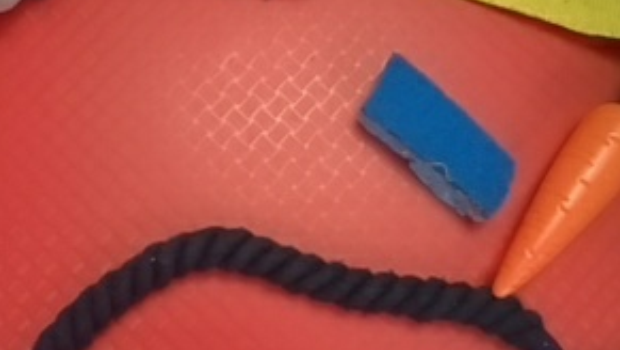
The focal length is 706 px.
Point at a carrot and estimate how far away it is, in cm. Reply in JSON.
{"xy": [580, 195], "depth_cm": 28.1}
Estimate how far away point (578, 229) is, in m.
0.28
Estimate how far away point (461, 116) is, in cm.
28.6
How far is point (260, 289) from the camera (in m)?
0.29
